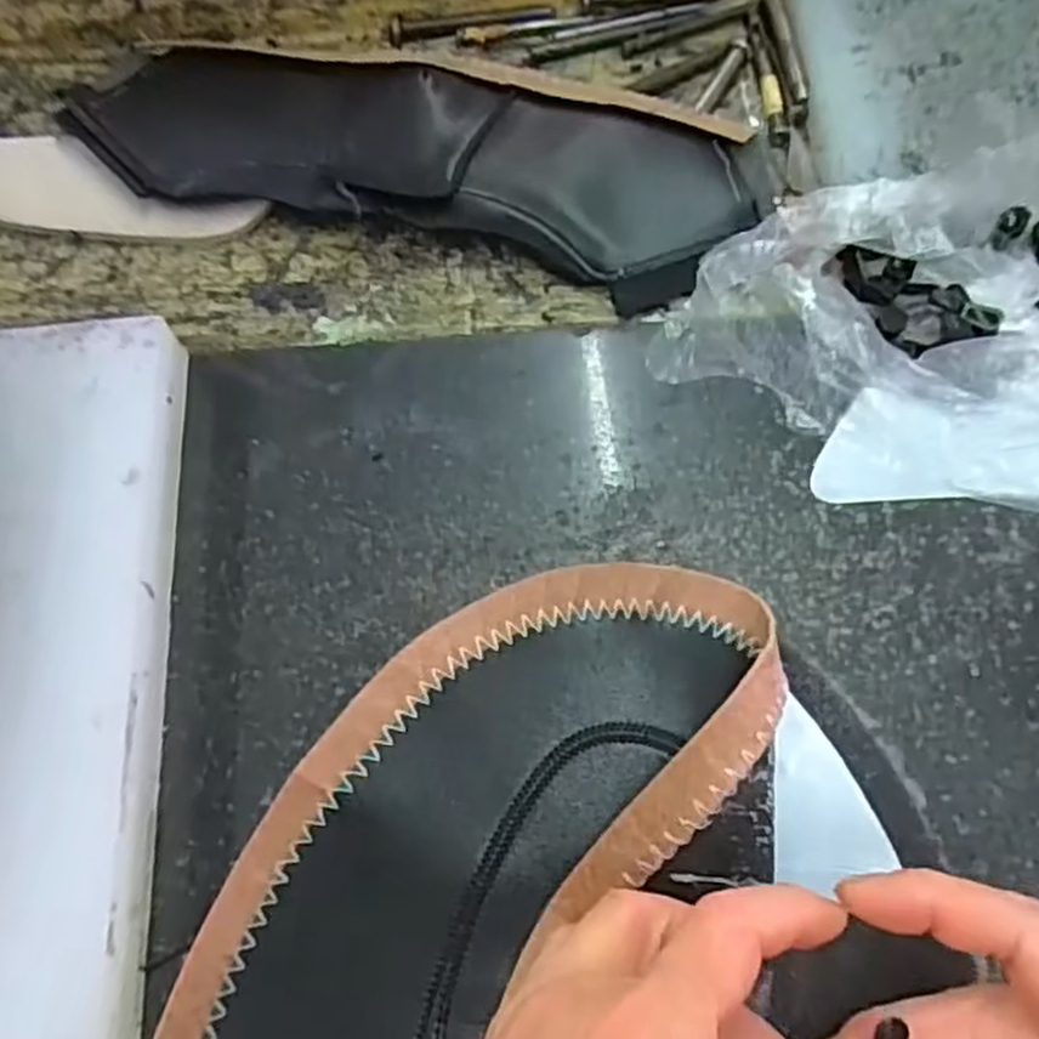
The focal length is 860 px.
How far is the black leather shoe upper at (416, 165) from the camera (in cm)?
38.9
